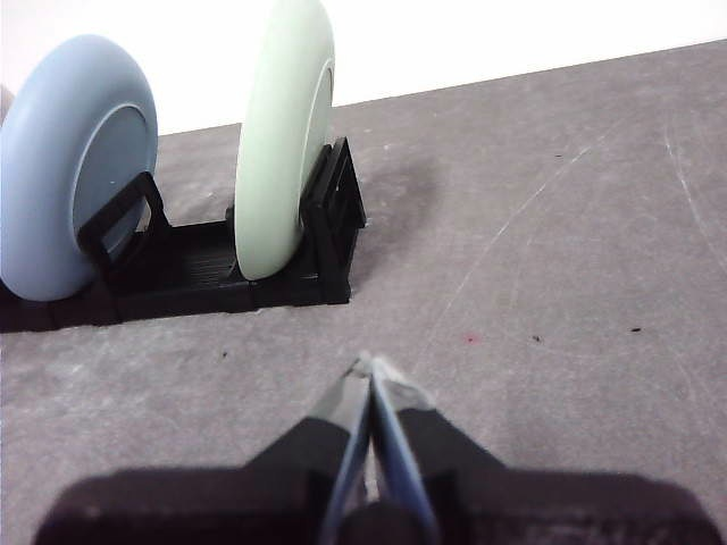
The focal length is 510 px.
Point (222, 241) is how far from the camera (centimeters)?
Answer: Roughly 46 cm from the viewpoint.
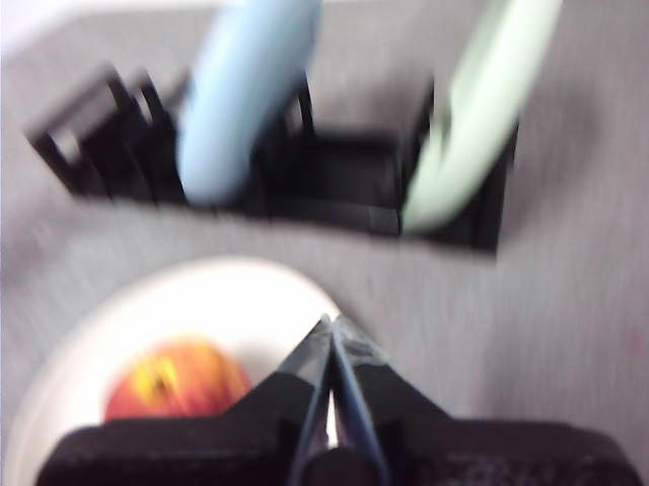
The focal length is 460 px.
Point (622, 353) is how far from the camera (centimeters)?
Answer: Roughly 26 cm from the viewpoint.
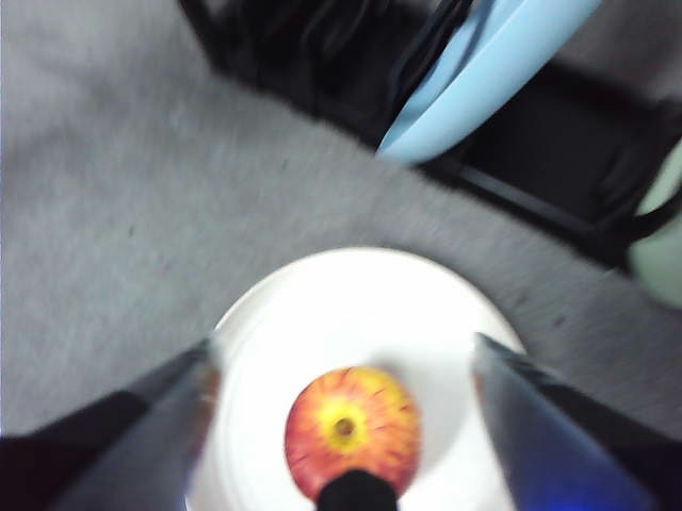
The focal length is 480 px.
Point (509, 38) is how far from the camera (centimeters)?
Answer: Roughly 17 cm from the viewpoint.
